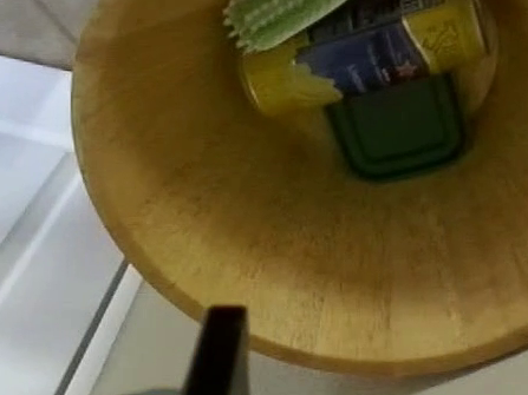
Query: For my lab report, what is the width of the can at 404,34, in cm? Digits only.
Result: 5.3
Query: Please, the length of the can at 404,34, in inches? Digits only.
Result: 5.8
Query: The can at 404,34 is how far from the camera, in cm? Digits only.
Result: 49.6
